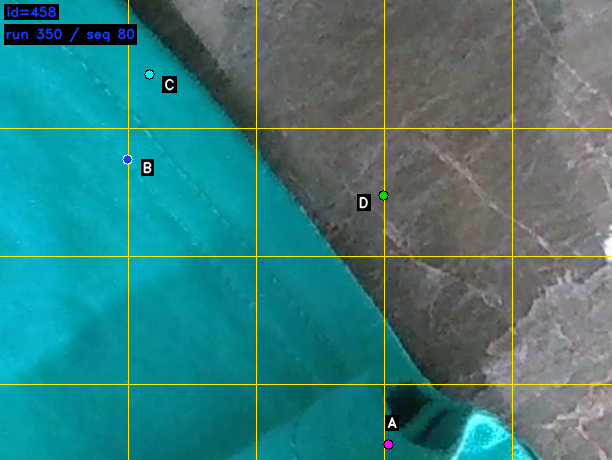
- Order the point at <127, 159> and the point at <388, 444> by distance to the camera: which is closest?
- the point at <388, 444>
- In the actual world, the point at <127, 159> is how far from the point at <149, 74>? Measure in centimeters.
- roughly 1.3 cm
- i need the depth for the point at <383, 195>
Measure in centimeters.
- roughly 11.1 cm
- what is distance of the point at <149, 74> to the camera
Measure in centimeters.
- roughly 9.9 cm
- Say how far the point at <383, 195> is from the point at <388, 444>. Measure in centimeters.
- roughly 4.3 cm
